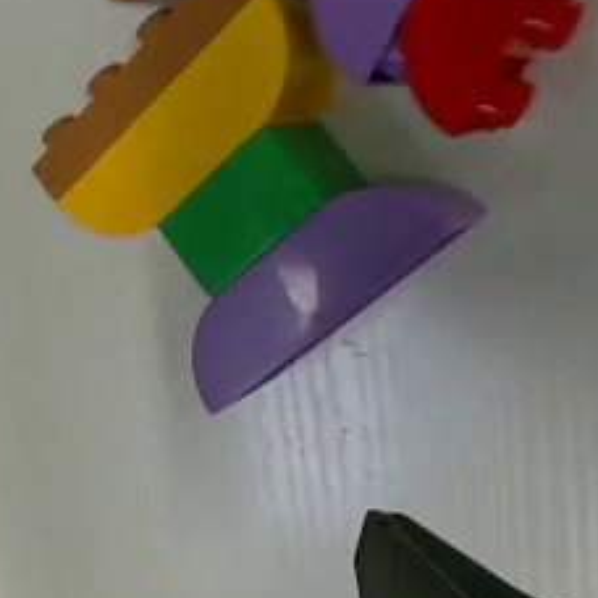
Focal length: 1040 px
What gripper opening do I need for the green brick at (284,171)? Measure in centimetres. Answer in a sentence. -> The green brick at (284,171) is roughly 1.8 cm across.
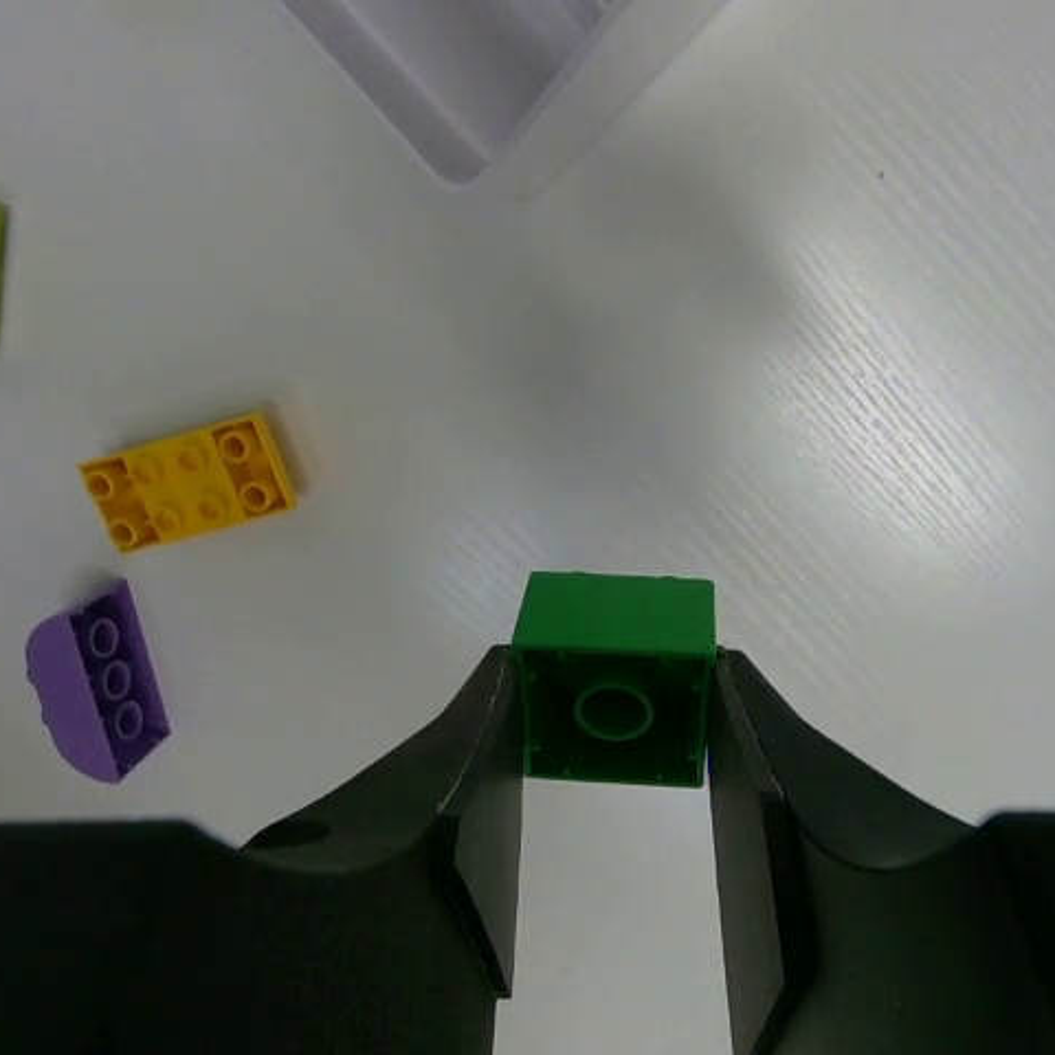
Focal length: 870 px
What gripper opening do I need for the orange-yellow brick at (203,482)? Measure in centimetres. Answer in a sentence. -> The orange-yellow brick at (203,482) is roughly 3.1 cm across.
